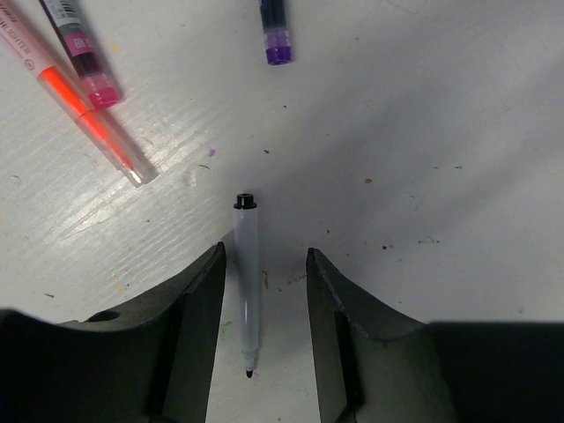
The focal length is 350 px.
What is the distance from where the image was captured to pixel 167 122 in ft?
0.455

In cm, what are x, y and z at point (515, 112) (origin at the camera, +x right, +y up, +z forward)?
(9.9, 4.3, 14.4)

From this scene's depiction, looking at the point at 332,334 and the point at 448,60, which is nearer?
the point at 332,334

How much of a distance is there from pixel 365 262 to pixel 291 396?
79mm

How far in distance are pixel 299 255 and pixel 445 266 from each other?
69mm

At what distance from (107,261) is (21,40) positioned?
0.297ft

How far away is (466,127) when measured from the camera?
144 mm

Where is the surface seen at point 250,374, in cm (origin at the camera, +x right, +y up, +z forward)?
(-1.5, -7.9, 16.9)

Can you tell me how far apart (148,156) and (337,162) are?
0.078m

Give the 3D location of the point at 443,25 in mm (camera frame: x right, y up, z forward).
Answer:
(64, 74, 134)

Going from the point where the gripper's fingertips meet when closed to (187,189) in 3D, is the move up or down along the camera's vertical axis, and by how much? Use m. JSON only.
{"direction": "up", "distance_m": 0.028}

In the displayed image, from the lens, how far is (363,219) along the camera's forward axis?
0.152 metres

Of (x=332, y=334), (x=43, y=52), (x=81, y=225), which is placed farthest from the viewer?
(x=81, y=225)

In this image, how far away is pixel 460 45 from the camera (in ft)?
0.448

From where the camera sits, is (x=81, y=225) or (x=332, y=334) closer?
(x=332, y=334)

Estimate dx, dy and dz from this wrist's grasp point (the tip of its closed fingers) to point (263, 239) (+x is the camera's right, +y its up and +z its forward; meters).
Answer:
(-0.001, 0.006, 0.003)

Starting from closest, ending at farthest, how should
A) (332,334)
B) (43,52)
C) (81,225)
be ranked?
(332,334)
(43,52)
(81,225)

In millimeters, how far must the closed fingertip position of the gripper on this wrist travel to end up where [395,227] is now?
58

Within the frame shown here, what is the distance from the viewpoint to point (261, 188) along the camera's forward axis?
147mm

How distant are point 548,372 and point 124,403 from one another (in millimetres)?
63

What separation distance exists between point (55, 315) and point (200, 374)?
9.5cm

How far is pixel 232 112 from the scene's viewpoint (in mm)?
139

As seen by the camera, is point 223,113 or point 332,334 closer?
point 332,334

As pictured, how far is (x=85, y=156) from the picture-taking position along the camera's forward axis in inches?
5.53

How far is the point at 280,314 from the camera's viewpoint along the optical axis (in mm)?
161

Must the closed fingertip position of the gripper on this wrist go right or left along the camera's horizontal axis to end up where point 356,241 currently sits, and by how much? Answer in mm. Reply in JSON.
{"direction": "right", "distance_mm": 40}

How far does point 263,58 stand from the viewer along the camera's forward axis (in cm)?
13.5
